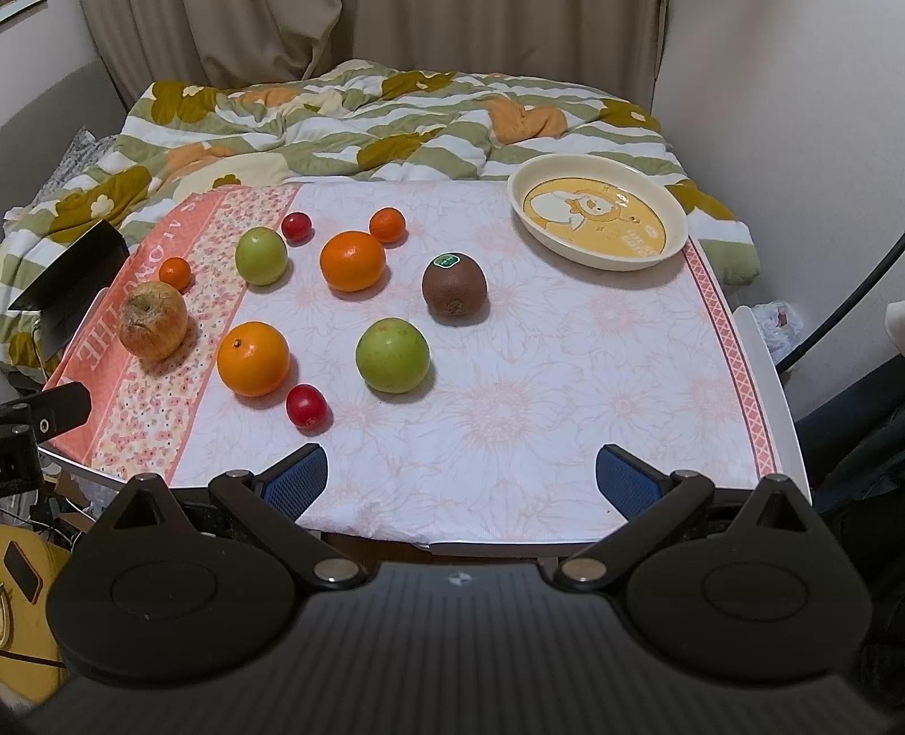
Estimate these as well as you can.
1. To hold on to the part of the cream oval dish at (595, 210) with a single half-width crop, which side should I cut away, left or right?
left
2. Which side of the cream oval dish at (595, 210) do I nudge, right or left, so it ends up farther from the middle of the image?
left
